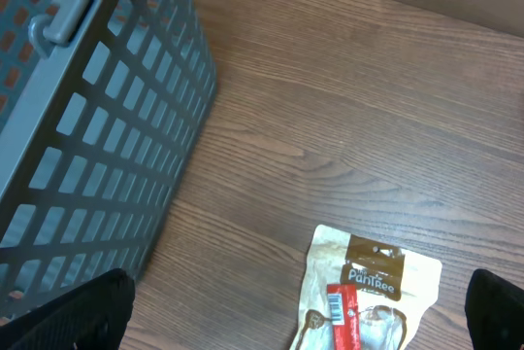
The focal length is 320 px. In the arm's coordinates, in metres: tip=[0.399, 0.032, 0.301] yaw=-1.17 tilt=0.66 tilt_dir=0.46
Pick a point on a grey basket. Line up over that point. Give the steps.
Grey basket: at (81, 137)
Where the gripper would land: (305, 253)
Error right in the image ≈ -0.141 m
Error up in the image ≈ 0.078 m
Image right, in the arm's axes = (cos(yaw), sin(yaw)) = (cos(-1.17), sin(-1.17)) = (0.390, -0.921)
Image up, in the arm's axes = (-sin(yaw), cos(yaw)) = (0.921, 0.390)
Move = error right × image right + error up × image up = -0.141 × (0.390, -0.921) + 0.078 × (0.921, 0.390) = (0.017, 0.160) m
New position = tip + move = (0.399, 0.032) + (0.017, 0.160) = (0.416, 0.192) m
Distance to move = √(0.017² + 0.160²) = 0.161 m
Already lined up (within 0.02 m)? 0.161 ≥ 0.02, so no
